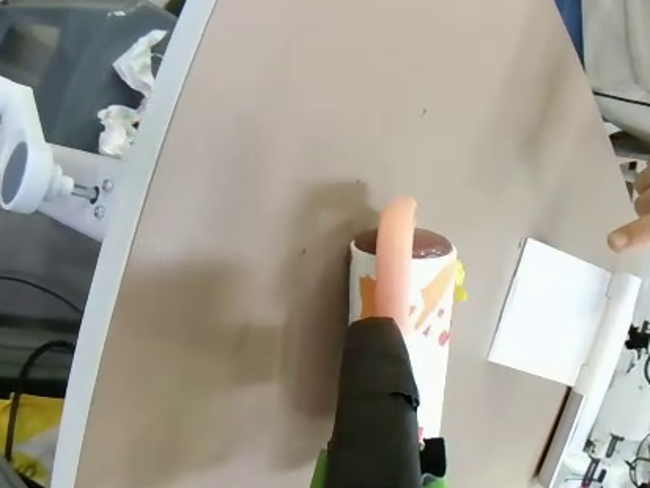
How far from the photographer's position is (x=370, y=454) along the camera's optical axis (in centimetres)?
10.5

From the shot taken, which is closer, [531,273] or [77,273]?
[531,273]

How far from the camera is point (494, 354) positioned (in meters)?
0.426

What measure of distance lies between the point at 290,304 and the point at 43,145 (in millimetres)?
168

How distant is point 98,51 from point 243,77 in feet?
1.840

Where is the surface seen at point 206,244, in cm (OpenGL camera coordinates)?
(-3.9, 0.0, -18.4)

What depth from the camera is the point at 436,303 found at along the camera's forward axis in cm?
20.8

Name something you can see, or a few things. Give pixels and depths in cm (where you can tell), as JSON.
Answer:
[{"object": "table", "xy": [299, 101], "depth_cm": 20.1}, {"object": "roller", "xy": [405, 303]}]

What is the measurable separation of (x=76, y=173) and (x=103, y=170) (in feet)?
0.066

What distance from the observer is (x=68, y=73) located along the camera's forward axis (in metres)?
0.654

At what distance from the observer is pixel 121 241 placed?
0.162 meters

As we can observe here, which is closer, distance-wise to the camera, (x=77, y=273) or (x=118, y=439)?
(x=118, y=439)

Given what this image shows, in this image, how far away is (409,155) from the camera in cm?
26.6

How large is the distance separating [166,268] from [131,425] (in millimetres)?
54

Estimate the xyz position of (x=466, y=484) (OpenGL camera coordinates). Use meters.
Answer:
(0.134, -0.224, -0.494)

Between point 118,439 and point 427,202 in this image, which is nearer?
point 118,439

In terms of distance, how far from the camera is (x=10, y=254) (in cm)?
91.6

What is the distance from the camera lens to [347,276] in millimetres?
250
